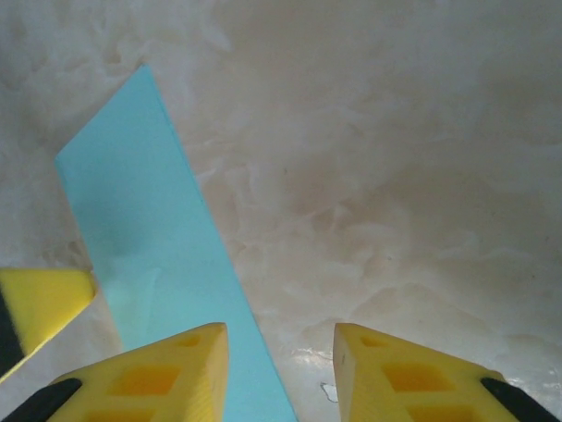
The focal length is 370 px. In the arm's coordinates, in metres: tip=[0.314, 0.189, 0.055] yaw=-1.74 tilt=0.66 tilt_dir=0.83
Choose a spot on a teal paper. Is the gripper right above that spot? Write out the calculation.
Teal paper: at (163, 266)
Where the gripper would land: (348, 289)
Offset right in the image ≈ -0.097 m
Offset up in the image ≈ -0.005 m (measured in the arm's xy plane; from this camera angle, the point appears above the landing spot)
Image right, in the arm's axes = (cos(yaw), sin(yaw)) = (cos(-1.74), sin(-1.74)) = (-0.168, -0.986)
Image up, in the arm's axes = (-sin(yaw), cos(yaw)) = (0.986, -0.168)
Move = offset right · image right + offset up · image up = -0.097 · (-0.168, -0.986) + (-0.005) · (0.986, -0.168) = (0.011, 0.096) m
New position = tip + move = (0.314, 0.189) + (0.011, 0.096) = (0.325, 0.285) m
Distance to move = √(0.011² + 0.096²) = 0.097 m
Lined up (within 0.02 m)? 0.097 ≥ 0.02, so no
